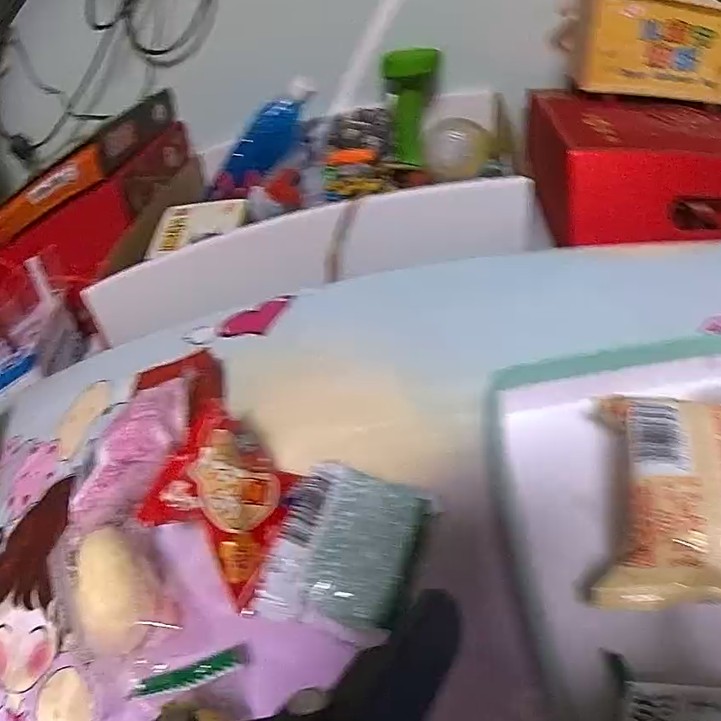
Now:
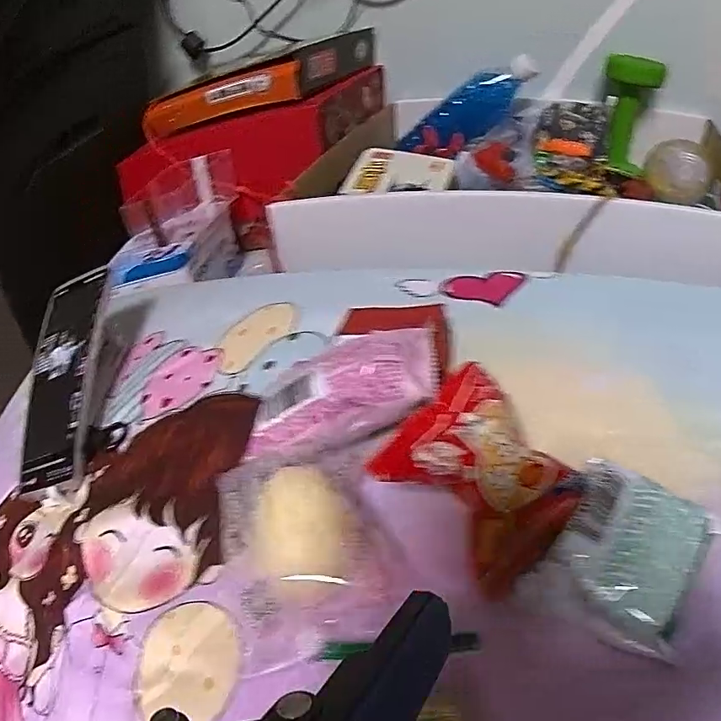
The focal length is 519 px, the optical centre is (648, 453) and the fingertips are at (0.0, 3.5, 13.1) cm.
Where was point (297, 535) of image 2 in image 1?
[97, 592]
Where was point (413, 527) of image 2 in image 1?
[193, 563]
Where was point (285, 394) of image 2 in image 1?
[85, 468]
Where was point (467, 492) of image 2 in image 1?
[205, 520]
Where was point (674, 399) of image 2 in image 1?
[417, 382]
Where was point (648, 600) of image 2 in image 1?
[357, 593]
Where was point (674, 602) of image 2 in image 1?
[388, 591]
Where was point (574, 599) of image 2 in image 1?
[295, 603]
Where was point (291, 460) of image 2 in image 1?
[94, 525]
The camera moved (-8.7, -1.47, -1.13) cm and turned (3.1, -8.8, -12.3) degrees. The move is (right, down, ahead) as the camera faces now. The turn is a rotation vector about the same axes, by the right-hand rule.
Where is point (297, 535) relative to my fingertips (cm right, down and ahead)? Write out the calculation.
Same point in image 1: (97, 592)
Lens distortion: too large to triangulate
Depth ≈ 15.6 cm
Right of the camera ≈ -12.8 cm
Down from the camera ≈ 3.0 cm
Offset = (right, down, depth) - fingertips = (-12.8, 3.0, 15.6) - (0.0, 3.5, 13.1) = (-12.8, -0.5, 2.5) cm
Between the fingers? no
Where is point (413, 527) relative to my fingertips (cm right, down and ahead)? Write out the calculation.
Same point in image 1: (193, 563)
Lens distortion: too large to triangulate
Depth ≈ 20.6 cm
Right of the camera ≈ -10.2 cm
Down from the camera ≈ 3.2 cm
Offset = (right, down, depth) - fingertips = (-10.2, 3.2, 20.6) - (0.0, 3.5, 13.1) = (-10.2, -0.3, 7.5) cm
Between the fingers? no
